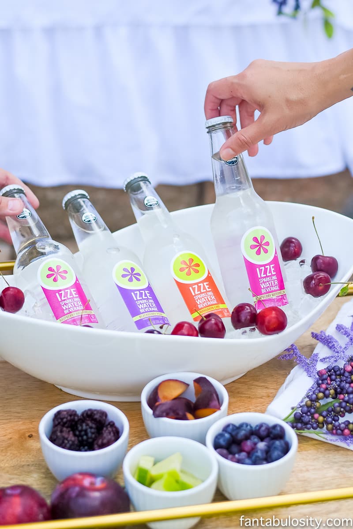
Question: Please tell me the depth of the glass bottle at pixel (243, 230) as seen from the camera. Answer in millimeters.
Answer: ~883 millimeters

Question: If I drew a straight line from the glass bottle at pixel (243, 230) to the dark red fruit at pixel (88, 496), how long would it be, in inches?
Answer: ~14.4 inches

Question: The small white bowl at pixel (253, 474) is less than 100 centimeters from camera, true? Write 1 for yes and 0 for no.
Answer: 1

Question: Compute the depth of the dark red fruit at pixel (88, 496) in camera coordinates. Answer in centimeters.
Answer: ~61.4 centimeters

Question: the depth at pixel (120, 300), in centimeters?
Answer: ~81.4 centimeters

